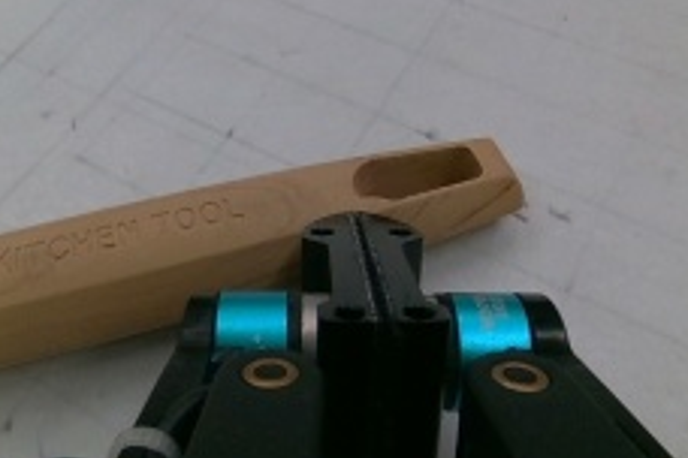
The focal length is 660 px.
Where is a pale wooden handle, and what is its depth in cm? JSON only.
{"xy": [107, 275], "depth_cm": 10.1}
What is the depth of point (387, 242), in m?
0.090
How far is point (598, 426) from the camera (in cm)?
6.1
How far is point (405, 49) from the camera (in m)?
0.144
